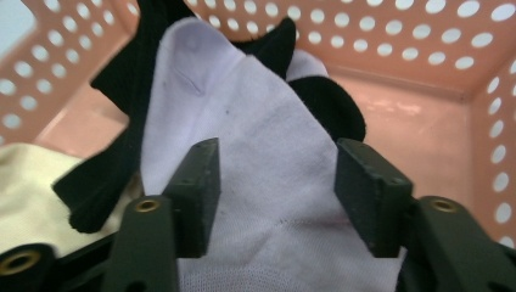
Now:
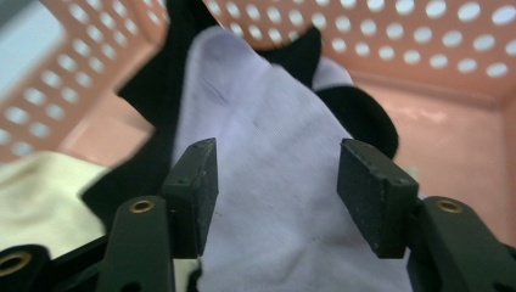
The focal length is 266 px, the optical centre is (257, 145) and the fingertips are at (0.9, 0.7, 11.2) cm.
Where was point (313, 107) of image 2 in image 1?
[283, 96]
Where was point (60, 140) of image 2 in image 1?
[33, 132]
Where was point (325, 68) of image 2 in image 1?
[300, 60]
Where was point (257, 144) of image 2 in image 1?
[227, 130]
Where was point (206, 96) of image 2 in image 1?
[180, 87]
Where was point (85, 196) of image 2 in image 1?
[57, 187]
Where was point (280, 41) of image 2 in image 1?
[256, 33]
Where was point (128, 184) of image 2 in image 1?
[101, 174]
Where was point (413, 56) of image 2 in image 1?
[386, 49]
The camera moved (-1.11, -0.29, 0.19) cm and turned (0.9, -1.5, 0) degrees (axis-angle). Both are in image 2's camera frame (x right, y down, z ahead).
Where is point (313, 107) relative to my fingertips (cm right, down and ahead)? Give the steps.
In image 1: (283, 96)
Lens distortion: small
Corrected for the turn = (283, 96) rotated by (-0.9, 1.5, 0) degrees = (290, 100)
Shift in x = 290 − 313 = -23 px
Pixels from centre = 290 − 257 = 33 px
Depth = (focal length × move right − pixels from centre × move ahead) ÷ shift = (266 × (-1.11) − 33 × 0.19) ÷ (-23) = (-295.26 − 6.27) ÷ (-23) = -301.53 ÷ (-23) = 13.1 cm
Right of the camera = (x − centre x) × depth ÷ focal length = (313 − 257) × 13.1 ÷ 266 = 2.8 cm
Down from the camera = (y − centre y) × depth ÷ focal length = (107 − 145) × 13.1 ÷ 266 = -1.9 cm
Offset = (right, down, depth) − fingertips = (2.8, -1.9, 13.1) − (0.9, 0.7, 11.2) = (1.9, -2.6, 1.9) cm
Would the fingertips close on that exact spot? no
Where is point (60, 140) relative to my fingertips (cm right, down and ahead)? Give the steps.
In image 1: (33, 132)
Lens distortion: small
Corrected for the turn = (33, 132) rotated by (-0.9, 1.5, 0) degrees = (45, 136)
Shift in x = 45 − 60 = -15 px
Pixels from centre = 45 − 257 = -212 px
Depth = (focal length × move right − pixels from centre × move ahead) ÷ shift = (266 × (-1.11) − (-212) × 0.19) ÷ (-15) = (-295.26 − (-40.28)) ÷ (-15) = -254.98 ÷ (-15) = 17.0 cm
Right of the camera ≈ -12.8 cm
Down from the camera ≈ -0.3 cm
Offset = (right, down, depth) − fingertips = (-12.8, -0.3, 17.0) − (0.9, 0.7, 11.2) = (-13.7, -1.0, 5.8) cm
Would the fingertips close on that exact spot? no
